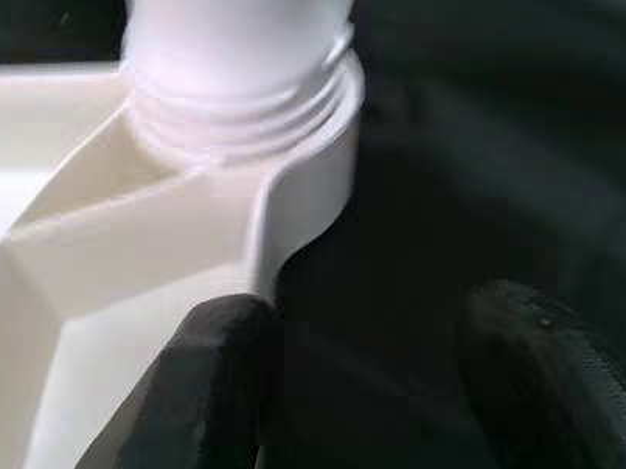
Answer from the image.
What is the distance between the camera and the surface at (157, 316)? About 14.7 cm.
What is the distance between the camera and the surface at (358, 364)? About 12.8 cm.
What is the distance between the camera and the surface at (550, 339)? About 7.4 cm.
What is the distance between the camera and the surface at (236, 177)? About 14.5 cm.
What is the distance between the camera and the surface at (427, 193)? About 16.4 cm.
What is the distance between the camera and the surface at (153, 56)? About 13.7 cm.
